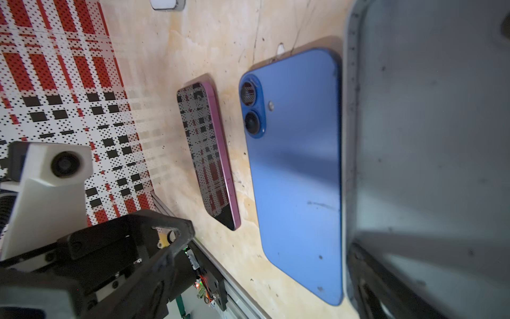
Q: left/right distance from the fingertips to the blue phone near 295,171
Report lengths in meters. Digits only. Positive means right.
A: 0.024
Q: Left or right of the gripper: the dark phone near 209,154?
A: left
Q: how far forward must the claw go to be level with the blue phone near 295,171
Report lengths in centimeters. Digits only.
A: 3.3
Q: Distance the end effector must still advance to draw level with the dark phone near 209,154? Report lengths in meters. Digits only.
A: 0.104
